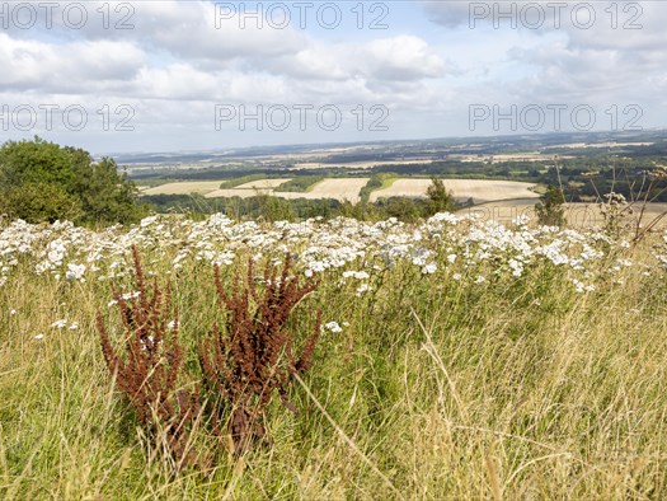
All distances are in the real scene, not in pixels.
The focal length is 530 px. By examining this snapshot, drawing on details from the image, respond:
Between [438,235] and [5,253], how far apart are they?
4623mm

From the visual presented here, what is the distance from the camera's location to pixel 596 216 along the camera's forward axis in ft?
25.6

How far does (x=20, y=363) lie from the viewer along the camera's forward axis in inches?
141

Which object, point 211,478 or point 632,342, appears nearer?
point 211,478

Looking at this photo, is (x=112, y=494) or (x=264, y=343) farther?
(x=264, y=343)

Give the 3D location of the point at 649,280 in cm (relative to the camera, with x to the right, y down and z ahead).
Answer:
(352, 33, 586)

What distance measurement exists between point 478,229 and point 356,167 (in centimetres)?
5114

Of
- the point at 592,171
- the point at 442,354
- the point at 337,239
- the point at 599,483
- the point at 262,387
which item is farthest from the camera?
the point at 592,171

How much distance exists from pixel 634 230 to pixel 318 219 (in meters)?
4.84

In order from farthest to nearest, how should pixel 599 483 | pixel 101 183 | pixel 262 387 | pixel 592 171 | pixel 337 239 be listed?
1. pixel 101 183
2. pixel 592 171
3. pixel 337 239
4. pixel 262 387
5. pixel 599 483

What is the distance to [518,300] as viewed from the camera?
460 centimetres

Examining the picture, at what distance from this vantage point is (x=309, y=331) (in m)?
3.61

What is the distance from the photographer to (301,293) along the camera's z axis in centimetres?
315

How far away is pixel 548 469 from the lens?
93.2 inches

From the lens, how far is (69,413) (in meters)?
2.91

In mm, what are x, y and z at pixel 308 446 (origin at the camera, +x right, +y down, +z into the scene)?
(-141, 1091, 2949)

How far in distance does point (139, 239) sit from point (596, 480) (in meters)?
4.89

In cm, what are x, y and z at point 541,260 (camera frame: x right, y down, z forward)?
(192, 9, 486)

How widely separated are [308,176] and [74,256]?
78.8 feet

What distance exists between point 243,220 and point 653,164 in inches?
233

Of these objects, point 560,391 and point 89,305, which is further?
point 89,305

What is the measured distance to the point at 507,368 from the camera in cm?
365

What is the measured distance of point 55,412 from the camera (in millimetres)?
2880
